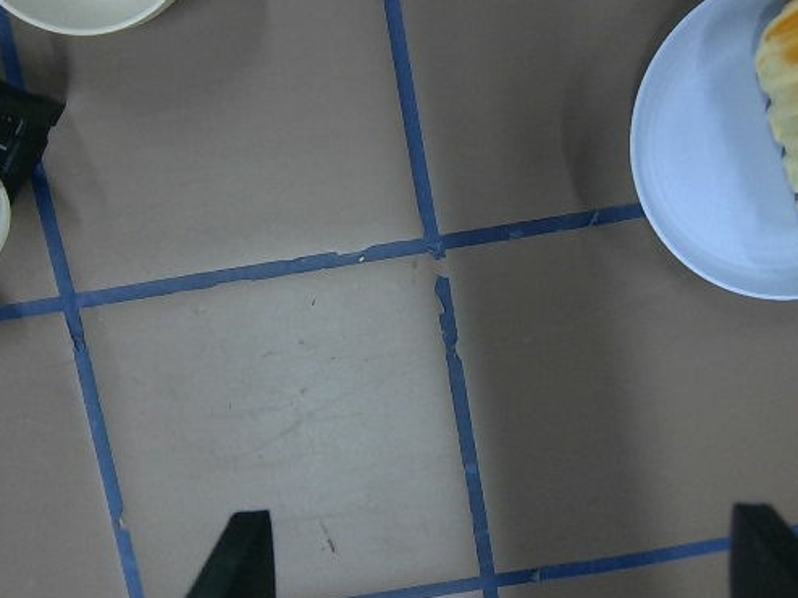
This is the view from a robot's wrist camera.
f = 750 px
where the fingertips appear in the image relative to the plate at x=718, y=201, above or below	below
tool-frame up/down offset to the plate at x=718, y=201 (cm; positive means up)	5.9
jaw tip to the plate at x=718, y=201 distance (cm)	37.4
